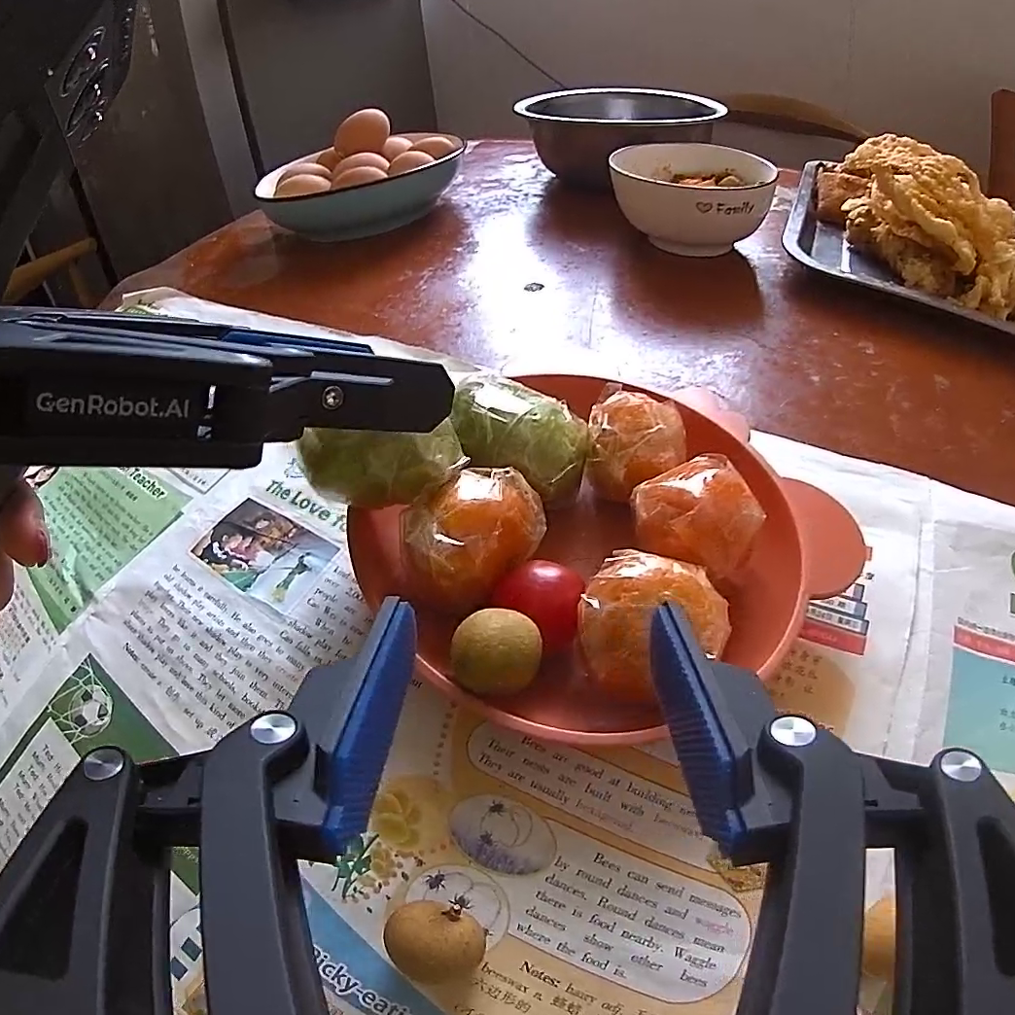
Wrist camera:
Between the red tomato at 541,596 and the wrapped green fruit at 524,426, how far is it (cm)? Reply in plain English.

Between the wrapped green fruit at 524,426 and the red tomato, the distance is 6.0cm.

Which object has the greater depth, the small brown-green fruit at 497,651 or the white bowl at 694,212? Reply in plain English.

Out of the small brown-green fruit at 497,651 and the white bowl at 694,212, the one further from the camera is the white bowl.

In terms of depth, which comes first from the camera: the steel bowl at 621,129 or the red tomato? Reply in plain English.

Of the two, the steel bowl at 621,129 and the red tomato, the one nearest the camera is the red tomato.

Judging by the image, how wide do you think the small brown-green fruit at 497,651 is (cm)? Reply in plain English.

Side to side, the width of the small brown-green fruit at 497,651 is about 2.4cm.

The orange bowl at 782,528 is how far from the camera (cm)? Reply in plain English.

Measured from the camera, the orange bowl at 782,528 is 17.8cm away.

